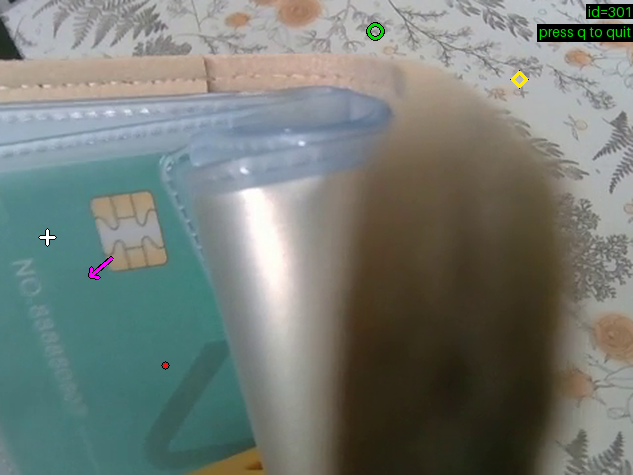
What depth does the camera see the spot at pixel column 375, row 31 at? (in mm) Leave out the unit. 453
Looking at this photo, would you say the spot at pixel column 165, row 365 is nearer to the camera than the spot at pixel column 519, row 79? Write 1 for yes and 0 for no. 1
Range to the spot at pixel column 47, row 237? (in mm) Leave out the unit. 84
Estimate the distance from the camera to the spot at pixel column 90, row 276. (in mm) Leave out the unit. 87
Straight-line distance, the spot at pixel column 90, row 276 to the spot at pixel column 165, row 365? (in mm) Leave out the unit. 21
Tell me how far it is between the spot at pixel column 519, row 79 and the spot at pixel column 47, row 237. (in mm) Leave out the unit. 395
